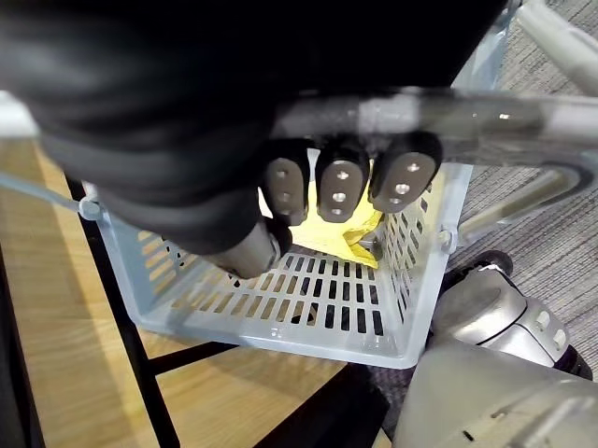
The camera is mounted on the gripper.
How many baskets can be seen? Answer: There is one basket.
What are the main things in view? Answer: Robot hand, plastic basket, yellow item, wooden surface, grey carpet
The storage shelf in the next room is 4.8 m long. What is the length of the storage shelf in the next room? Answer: 4.8 m
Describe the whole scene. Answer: A black robotic hand is over a pale plastic basket with slotted sides and a bright yellow item inside. Light wooden surfaces are on the left, while patterned grey carpet and grey and black robot-like parts are on the right.
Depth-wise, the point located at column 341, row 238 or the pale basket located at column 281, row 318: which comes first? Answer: the pale basket
